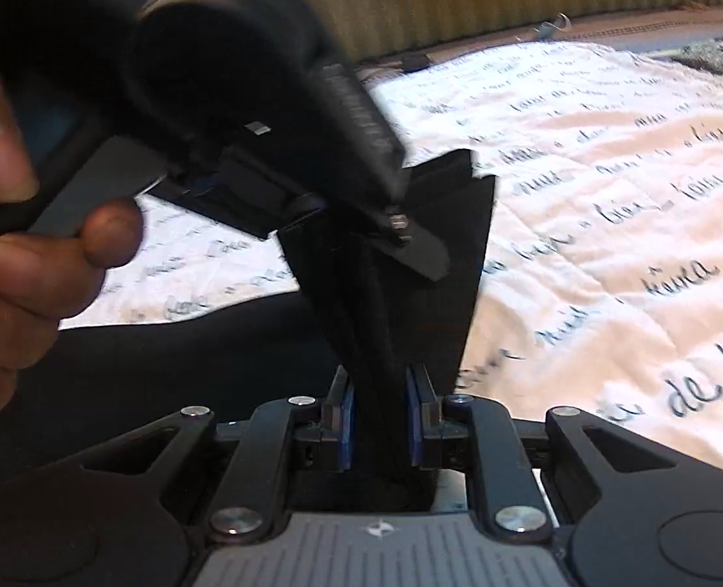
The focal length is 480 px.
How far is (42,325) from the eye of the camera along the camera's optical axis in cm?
11.6

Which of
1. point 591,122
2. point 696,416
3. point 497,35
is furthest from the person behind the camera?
point 497,35

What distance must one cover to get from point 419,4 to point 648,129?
119.3 centimetres

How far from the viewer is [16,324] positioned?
10.8 cm

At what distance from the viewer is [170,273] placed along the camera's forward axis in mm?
374

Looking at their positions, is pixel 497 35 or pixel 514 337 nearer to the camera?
pixel 514 337

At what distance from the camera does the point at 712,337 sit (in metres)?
0.17

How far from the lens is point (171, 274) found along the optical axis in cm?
37.3

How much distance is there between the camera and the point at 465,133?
17.22 inches

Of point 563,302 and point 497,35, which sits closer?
point 563,302

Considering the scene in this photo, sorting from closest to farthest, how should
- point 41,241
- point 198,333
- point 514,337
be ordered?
point 41,241 < point 514,337 < point 198,333

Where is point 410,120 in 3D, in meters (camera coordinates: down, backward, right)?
(-0.195, -0.522, 0.055)

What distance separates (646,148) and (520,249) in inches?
6.31

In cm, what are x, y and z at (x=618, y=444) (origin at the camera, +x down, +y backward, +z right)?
(2.7, -7.4, 4.5)

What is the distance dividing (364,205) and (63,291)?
8.5cm

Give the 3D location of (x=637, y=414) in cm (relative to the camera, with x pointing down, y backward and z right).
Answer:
(4.6, -15.5, 10.1)

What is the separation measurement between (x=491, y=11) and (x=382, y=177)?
58.93 inches

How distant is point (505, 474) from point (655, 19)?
5.399ft

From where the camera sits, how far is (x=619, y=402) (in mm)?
162

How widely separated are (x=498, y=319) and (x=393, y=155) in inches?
5.04

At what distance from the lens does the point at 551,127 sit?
0.39 meters

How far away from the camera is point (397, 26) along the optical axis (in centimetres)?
130.1

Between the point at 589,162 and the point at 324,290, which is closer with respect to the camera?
the point at 324,290
